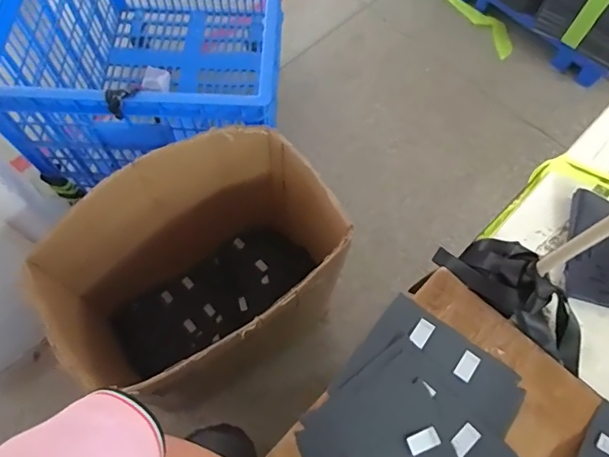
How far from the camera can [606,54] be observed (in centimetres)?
181.8

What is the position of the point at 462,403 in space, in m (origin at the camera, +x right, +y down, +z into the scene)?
(0.197, 0.217, 0.583)

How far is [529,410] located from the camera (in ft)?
1.956

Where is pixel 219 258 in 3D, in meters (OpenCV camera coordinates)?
(-0.261, 0.093, 1.440)

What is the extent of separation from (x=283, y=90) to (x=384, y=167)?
511 mm

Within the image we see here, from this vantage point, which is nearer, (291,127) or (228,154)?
(228,154)

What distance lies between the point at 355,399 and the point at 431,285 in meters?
0.189

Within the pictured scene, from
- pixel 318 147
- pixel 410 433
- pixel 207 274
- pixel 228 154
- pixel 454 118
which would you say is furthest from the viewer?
pixel 454 118

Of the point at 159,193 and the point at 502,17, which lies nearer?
the point at 159,193

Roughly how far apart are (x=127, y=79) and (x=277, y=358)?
1.178m

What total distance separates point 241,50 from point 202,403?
128.5 centimetres

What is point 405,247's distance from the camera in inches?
61.71

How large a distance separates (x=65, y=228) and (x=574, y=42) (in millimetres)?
1926

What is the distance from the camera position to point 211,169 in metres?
1.035

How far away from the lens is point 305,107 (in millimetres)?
1872

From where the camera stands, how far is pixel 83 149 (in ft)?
4.149

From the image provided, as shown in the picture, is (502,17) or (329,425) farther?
(502,17)

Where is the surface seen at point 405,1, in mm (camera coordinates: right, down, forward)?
(442, -996, 2055)

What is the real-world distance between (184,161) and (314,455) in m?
0.652

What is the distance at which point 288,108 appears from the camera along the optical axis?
6.068 feet

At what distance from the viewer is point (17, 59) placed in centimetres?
120.4

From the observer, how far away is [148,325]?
141.5 cm

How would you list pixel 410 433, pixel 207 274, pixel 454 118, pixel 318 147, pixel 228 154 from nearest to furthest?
pixel 410 433 < pixel 228 154 < pixel 207 274 < pixel 318 147 < pixel 454 118
